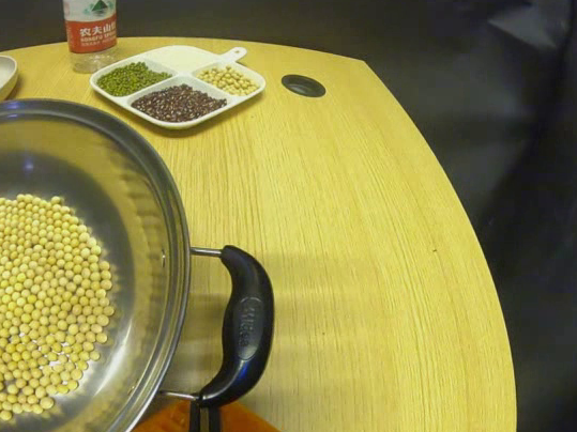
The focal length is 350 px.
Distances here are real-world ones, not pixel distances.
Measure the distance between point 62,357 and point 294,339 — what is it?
135mm

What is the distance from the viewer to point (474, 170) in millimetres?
592

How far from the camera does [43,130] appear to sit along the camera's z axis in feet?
0.596

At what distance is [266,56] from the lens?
1.450 ft

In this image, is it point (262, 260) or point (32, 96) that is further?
point (32, 96)

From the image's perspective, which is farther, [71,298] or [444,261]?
[444,261]

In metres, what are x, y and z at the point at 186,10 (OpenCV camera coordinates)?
(-0.119, -0.351, 0.406)

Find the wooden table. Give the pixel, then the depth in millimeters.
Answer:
(367,272), 240 millimeters

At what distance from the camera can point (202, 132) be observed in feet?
0.973

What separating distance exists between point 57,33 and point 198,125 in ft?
1.181

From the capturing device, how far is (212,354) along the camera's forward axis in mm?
173

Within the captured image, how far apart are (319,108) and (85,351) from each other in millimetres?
345

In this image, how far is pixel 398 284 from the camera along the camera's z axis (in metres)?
0.240

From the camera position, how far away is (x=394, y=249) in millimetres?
261

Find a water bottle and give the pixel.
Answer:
(90, 4)

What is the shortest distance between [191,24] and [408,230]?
437 mm

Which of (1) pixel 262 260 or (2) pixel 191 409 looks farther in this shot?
(1) pixel 262 260

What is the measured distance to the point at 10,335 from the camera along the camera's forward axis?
0.438ft

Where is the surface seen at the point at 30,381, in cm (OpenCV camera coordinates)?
(-13.1, 9.8, 12.2)
